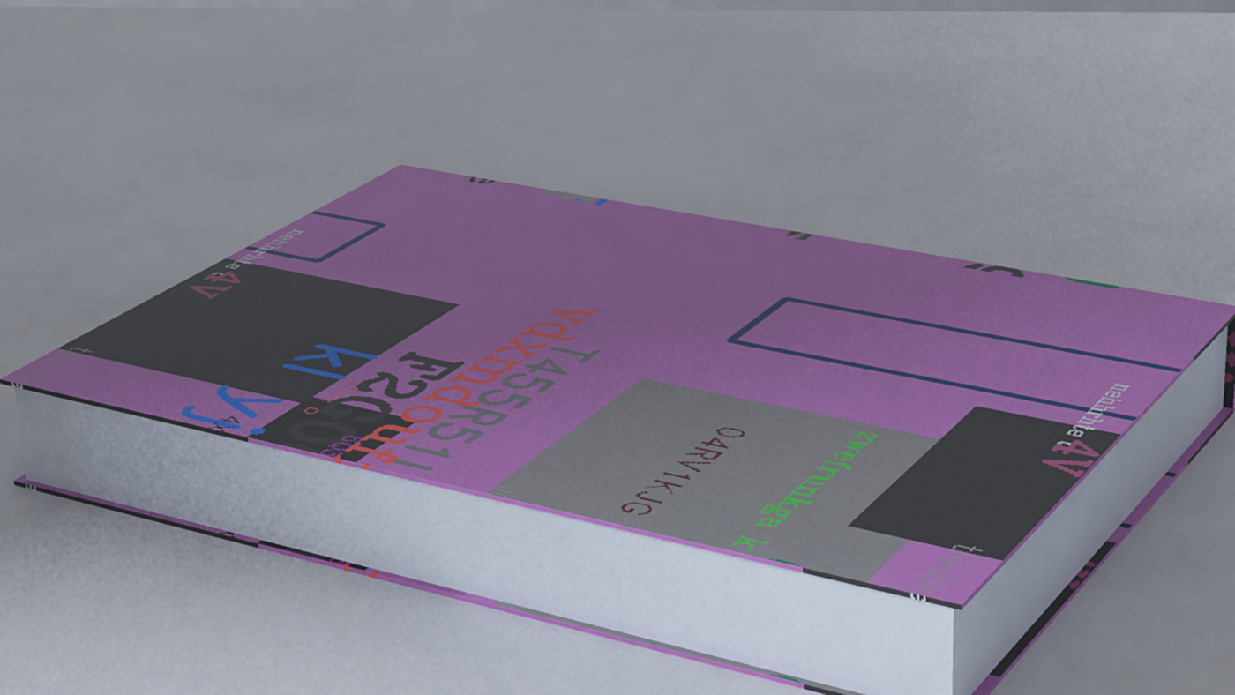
how far away is the spot at (970, 572) from the camera in this shot
Answer: 44 cm
Quick sanity check: the spot at (631, 170) more than 30 cm out from the camera? (yes/no)
Answer: Yes
Compute the norm of the vector from the spot at (242, 399) to the spot at (3, 625).
Answer: 6 cm
Roughly how far is the spot at (631, 170) from the spot at (510, 234) in the actual scene?
Answer: 11 cm
If you measured from the camera, would the spot at (1128, 522) or the spot at (510, 234) be closer?
Answer: The spot at (1128, 522)
I want to know how far the spot at (3, 625) is from the camera.
Answer: 48 cm
How far from the camera would you say the spot at (824, 681) is?
Answer: 45 cm
Camera distance of the spot at (242, 399)?
Answer: 51 cm
